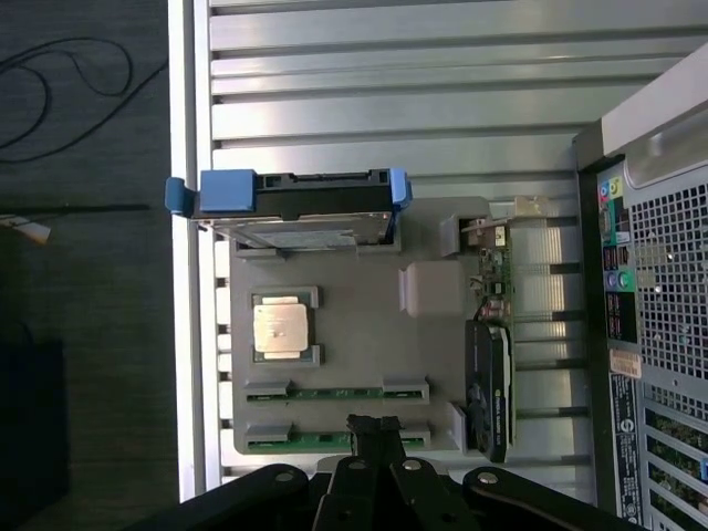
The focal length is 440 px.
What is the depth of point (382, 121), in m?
0.38
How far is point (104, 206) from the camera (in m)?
1.24
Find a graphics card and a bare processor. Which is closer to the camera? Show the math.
Graphics card: at (491, 386), depth ≈ 28.2 cm
Bare processor: at (279, 330), depth ≈ 34.7 cm
Depths: 28.2 < 34.7
Answer: graphics card
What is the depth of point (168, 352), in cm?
122.2
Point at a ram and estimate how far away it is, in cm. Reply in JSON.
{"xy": [322, 438], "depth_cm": 34.6}
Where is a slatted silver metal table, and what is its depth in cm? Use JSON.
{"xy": [387, 66], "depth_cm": 37.8}
